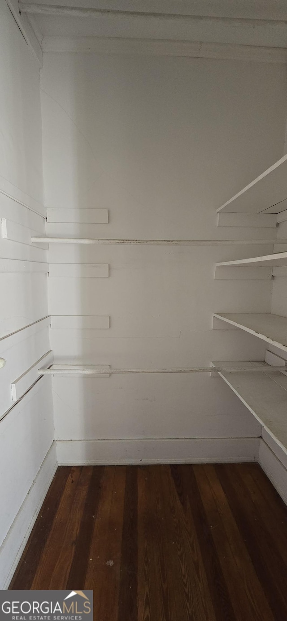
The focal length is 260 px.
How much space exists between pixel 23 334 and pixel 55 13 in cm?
169

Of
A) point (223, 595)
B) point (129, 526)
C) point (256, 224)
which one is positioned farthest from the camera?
point (256, 224)

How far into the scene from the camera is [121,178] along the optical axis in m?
1.67

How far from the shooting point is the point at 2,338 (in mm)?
1176

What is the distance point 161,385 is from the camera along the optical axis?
1870mm

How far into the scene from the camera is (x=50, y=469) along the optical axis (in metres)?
1.76

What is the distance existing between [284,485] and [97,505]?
3.83 feet

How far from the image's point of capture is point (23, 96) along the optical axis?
138 cm

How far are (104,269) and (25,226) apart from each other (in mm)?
529

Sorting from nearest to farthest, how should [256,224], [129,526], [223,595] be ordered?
[223,595] → [129,526] → [256,224]

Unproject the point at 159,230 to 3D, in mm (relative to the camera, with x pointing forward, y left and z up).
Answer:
(1724, -105, 524)

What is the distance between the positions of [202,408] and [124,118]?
79.1 inches

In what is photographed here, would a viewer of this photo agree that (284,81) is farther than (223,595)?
Yes

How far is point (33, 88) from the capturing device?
148cm

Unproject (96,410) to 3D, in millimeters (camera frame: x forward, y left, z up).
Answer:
(1872, 335, -714)

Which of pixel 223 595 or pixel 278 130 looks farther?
pixel 278 130

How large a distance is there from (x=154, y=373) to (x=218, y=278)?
2.62 feet

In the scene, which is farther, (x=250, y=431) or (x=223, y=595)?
(x=250, y=431)

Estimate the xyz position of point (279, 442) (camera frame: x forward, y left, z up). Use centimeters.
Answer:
(111, -58, -56)

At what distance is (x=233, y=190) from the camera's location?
172 cm

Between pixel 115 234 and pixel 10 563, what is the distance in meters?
1.80

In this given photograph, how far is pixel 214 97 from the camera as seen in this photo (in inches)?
64.2

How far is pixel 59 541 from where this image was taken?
1.38m
